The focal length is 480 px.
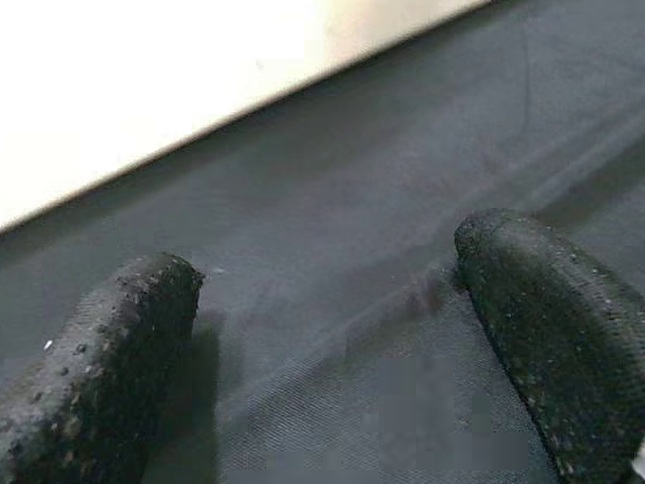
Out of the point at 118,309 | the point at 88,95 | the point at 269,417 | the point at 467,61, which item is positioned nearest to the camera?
the point at 118,309

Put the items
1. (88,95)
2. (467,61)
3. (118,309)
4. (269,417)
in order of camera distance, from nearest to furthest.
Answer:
(118,309)
(269,417)
(88,95)
(467,61)

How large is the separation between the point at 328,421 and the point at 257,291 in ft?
0.12

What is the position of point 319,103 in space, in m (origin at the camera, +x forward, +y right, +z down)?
(0.173, -0.001, -0.051)

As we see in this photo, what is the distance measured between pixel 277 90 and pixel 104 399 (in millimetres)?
132

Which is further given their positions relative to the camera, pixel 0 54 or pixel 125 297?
pixel 0 54

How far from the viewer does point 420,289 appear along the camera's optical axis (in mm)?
114

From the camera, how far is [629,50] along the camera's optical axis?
7.16 inches

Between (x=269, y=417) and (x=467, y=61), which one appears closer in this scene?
(x=269, y=417)

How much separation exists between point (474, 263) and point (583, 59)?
132mm

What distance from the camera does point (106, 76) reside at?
0.422 feet

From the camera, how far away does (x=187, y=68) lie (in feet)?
0.47

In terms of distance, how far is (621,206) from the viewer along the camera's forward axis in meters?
0.13

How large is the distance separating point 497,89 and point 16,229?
16.7 centimetres

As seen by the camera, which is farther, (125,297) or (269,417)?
(269,417)

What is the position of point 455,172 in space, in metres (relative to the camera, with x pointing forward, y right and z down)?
(0.144, 0.040, -0.021)

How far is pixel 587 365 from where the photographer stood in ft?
0.22

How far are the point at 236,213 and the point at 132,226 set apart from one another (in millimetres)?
31

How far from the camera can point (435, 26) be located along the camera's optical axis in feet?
0.66

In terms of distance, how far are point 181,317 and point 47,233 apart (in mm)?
79

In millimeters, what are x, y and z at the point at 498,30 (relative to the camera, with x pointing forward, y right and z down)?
(200, 74, -89)

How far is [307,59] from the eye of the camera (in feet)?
0.55

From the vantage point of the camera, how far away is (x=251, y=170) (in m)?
0.15
